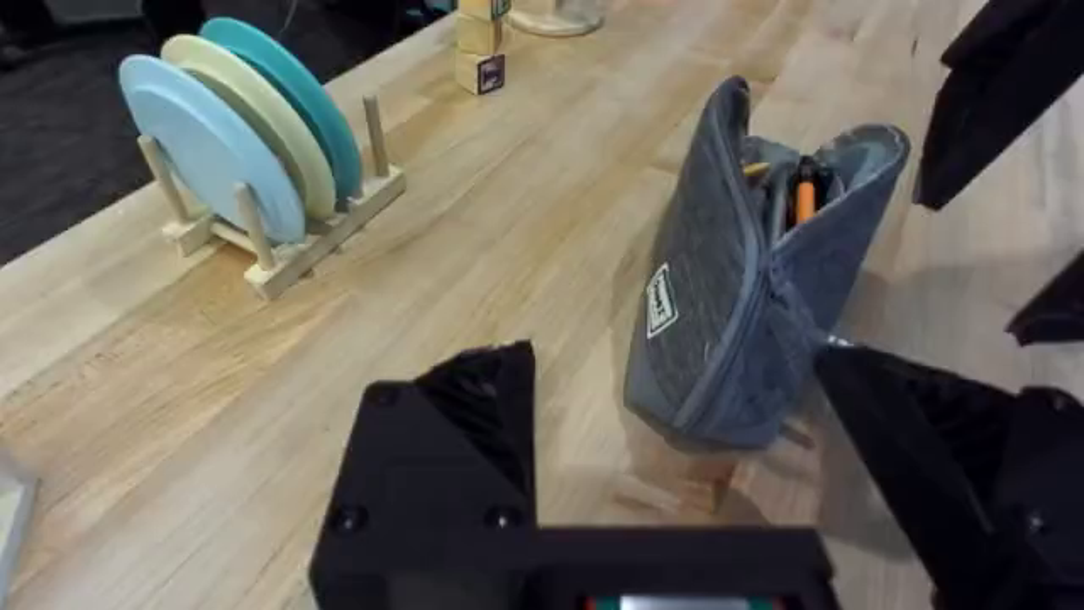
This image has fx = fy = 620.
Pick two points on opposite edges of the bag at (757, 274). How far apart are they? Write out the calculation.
Physical size ≈ 10.0 cm
Opposite edges: (658, 234), (842, 308)
Apparent size = √((842 − 658)² + (308 − 234)²) = 198 px
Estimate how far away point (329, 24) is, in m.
2.385
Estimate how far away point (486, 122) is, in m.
0.488
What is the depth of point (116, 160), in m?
1.750
